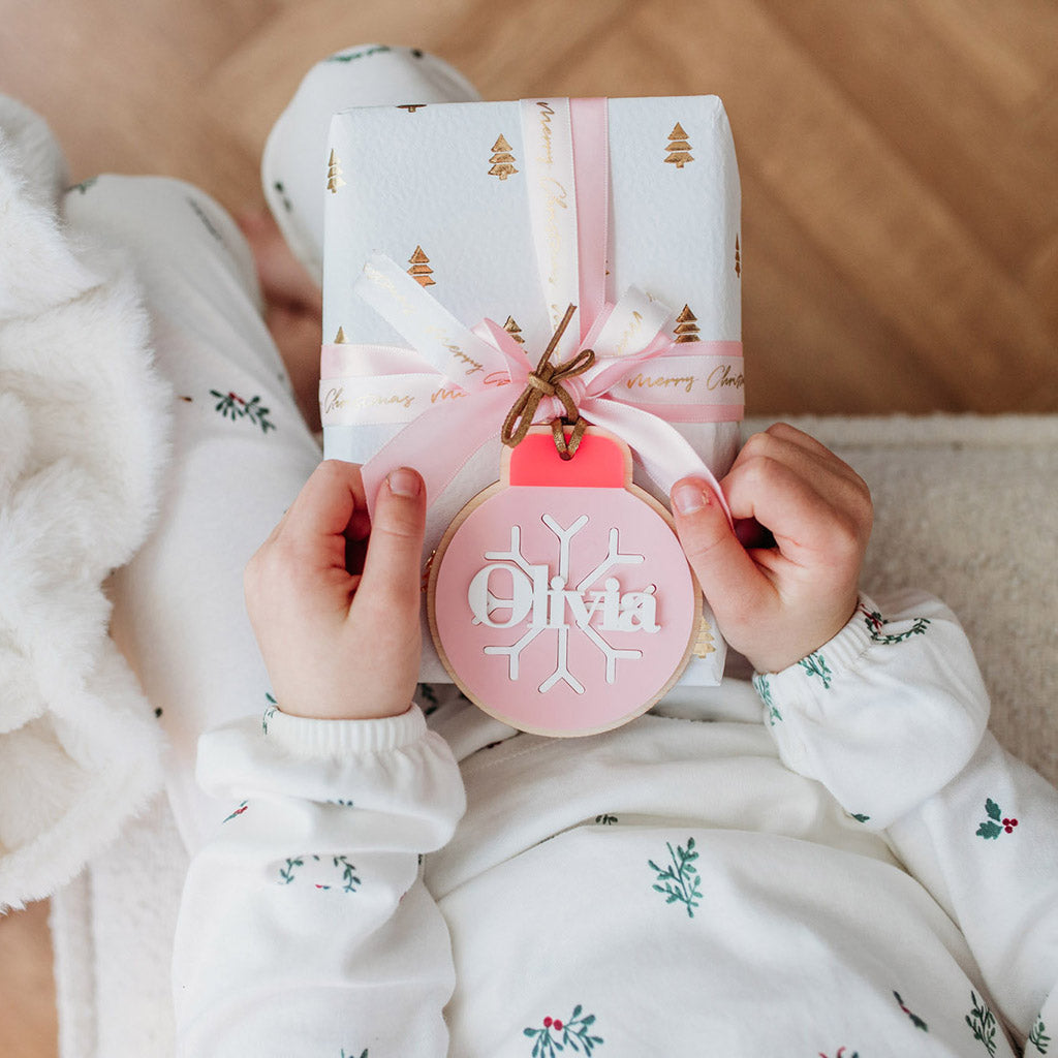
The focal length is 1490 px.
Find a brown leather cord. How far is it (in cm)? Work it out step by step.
Pixel: (550, 389)
Edge pixels: (512, 447), (576, 306)
Apparent span = sqrt((576 - 512)^2 + (447 - 306)^2) = 155 px
True span: about 4.7 cm
Distance from the camera = focal length * true span / apparent span = 1490 * 4.7 / 155 = 45.2 cm
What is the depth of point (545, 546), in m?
0.456
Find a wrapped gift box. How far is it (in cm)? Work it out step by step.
Pixel: (524, 270)
Edge pixels: (324, 304), (740, 240)
Apparent span = sqrt((740 - 324)^2 + (304 - 240)^2) = 421 px
True span: about 12.9 cm
Distance from the camera = focal length * true span / apparent span = 1490 * 12.9 / 421 = 45.7 cm
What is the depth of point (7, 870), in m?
0.518
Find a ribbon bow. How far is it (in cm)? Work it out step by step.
Pixel: (508, 363)
Edge pixels: (365, 465), (638, 290)
Apparent span = sqrt((638 - 365)^2 + (465 - 290)^2) = 324 px
True span: about 9.9 cm
Distance from the camera = focal length * true span / apparent span = 1490 * 9.9 / 324 = 45.5 cm
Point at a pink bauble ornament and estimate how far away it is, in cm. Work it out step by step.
Pixel: (563, 592)
Edge pixels: (548, 430), (565, 735)
Apparent span = sqrt((565 - 548)^2 + (735 - 430)^2) = 305 px
True span: about 9.4 cm
Distance from the camera = focal length * true span / apparent span = 1490 * 9.4 / 305 = 45.9 cm
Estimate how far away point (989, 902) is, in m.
0.478
